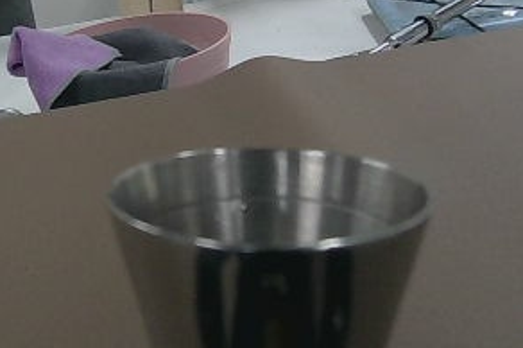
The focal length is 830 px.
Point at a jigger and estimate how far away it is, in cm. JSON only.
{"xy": [271, 257], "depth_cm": 9.9}
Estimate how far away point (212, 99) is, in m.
0.585
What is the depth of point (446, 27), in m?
0.893
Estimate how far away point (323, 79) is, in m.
0.592
